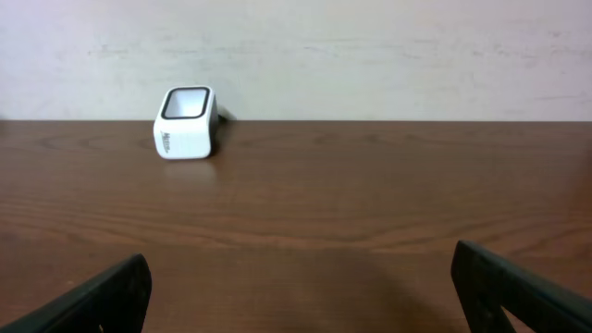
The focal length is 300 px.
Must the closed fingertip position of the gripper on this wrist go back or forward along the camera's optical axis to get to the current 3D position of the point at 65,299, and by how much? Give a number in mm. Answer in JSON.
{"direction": "back", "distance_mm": 28}

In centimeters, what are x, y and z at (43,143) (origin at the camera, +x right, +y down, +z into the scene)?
(-46.7, -4.0, 55.6)

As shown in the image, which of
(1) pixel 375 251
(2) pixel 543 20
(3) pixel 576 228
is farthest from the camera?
(2) pixel 543 20

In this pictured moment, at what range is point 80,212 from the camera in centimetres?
38.2

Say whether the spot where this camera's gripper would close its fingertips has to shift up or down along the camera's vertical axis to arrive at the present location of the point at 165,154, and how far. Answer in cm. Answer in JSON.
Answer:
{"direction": "up", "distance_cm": 5.3}

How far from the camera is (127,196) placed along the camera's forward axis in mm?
409

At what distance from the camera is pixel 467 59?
0.530 m

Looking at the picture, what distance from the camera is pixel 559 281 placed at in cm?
27.7

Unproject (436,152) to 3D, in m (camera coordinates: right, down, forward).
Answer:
(0.234, -0.022, 0.491)

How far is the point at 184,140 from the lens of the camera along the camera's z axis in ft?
1.536

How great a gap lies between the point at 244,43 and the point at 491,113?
1.606 feet

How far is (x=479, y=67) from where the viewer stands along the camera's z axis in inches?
21.08

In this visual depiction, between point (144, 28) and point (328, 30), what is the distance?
335 mm

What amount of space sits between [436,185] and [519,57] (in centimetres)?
31.5

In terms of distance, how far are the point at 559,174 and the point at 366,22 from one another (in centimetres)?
37.4

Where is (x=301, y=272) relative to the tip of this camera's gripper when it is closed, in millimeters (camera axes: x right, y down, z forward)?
(8, 71, 201)

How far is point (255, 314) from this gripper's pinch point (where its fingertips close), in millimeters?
192

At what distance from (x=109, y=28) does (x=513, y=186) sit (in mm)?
716

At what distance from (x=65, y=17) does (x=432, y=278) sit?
72.0 cm

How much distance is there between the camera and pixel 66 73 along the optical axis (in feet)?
1.975

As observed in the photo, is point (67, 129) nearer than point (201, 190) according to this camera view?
No

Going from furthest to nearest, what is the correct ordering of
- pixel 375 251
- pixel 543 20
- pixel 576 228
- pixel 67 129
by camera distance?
pixel 67 129
pixel 543 20
pixel 576 228
pixel 375 251

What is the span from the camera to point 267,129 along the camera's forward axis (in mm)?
582

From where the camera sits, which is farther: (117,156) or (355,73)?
(355,73)

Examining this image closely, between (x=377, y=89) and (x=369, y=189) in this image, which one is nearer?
(x=369, y=189)

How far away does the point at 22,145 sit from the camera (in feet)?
1.808

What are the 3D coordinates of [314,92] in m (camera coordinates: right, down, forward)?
(0.042, -0.140, 0.582)
